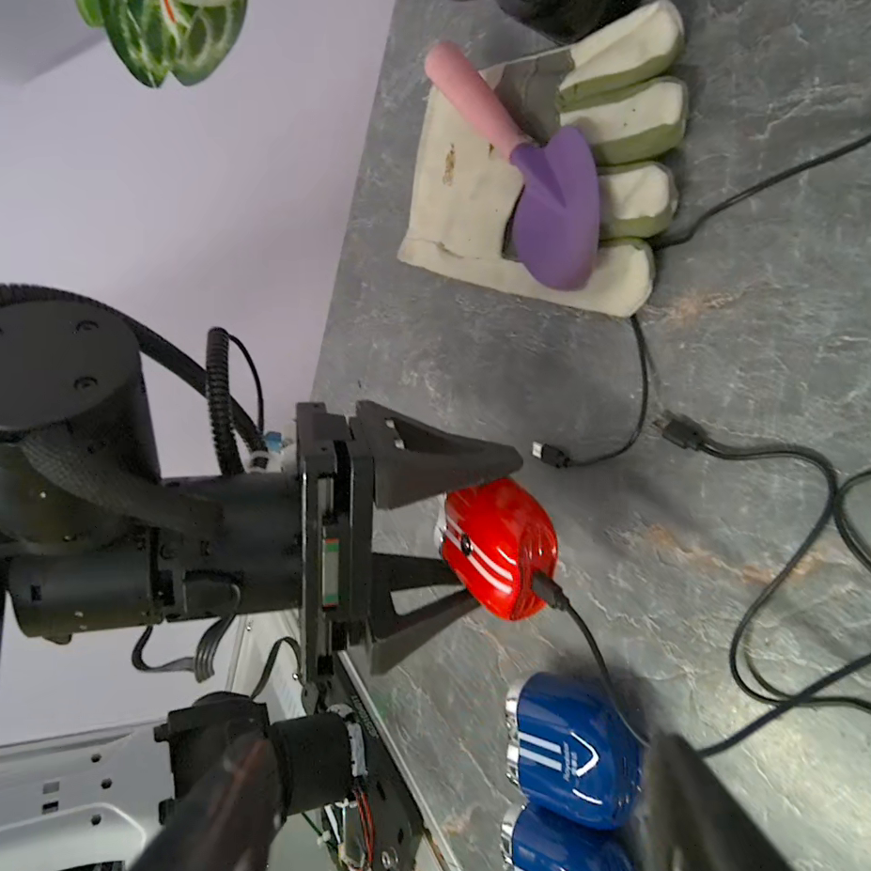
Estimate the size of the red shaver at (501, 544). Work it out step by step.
Physical span: about 5.8 cm
Edge pixels: (461, 490), (547, 606)
Apparent span = sqrt((547 - 461)^2 + (606 - 490)^2) = 144 px
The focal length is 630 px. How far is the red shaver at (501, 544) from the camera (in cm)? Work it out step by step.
Depth = focal length * physical span / apparent span = 630 * 5.8 / 144 = 25.4 cm
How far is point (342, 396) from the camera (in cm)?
58.8
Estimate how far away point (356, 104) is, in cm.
61.7
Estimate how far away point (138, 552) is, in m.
0.210
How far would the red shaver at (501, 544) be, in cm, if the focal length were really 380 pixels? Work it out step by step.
Depth = focal length * physical span / apparent span = 380 * 5.8 / 144 = 15.3 cm
